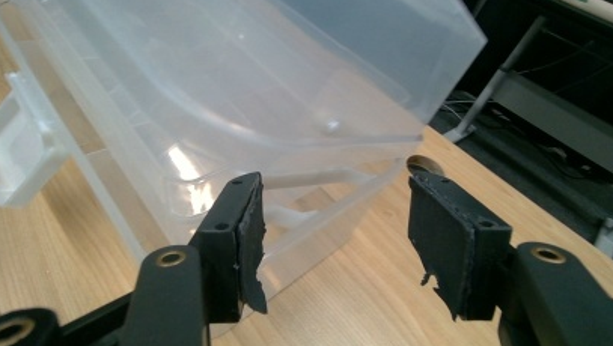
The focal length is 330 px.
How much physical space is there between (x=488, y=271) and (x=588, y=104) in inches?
74.99

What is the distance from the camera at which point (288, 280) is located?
9.76 inches

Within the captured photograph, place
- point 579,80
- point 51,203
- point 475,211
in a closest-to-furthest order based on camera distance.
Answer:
point 475,211, point 51,203, point 579,80

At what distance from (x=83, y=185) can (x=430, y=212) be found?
283 millimetres

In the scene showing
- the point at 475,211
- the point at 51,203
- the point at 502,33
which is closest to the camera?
the point at 475,211

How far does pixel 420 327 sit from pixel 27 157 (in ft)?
0.946

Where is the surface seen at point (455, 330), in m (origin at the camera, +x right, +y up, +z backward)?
(0.118, -0.125, -0.256)

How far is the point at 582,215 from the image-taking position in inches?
56.94

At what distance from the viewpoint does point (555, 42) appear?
1.423 meters

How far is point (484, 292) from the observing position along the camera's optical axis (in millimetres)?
73

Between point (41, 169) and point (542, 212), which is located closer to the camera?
point (41, 169)

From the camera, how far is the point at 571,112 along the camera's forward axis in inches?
51.43

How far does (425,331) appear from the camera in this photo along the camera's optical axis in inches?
9.86

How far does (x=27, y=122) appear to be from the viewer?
195mm

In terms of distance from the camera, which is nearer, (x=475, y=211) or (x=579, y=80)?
(x=475, y=211)

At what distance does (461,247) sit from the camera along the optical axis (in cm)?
7.3

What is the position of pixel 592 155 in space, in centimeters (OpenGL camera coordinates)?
(115.9, 7.0, -130.3)

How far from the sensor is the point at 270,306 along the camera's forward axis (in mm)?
238

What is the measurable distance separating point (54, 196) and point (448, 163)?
1.321 feet

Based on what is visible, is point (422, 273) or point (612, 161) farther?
point (612, 161)

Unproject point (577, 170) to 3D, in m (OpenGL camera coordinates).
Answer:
(1.393, 0.012, -1.654)

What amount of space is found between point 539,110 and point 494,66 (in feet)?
1.752

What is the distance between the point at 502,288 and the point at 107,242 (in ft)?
0.846
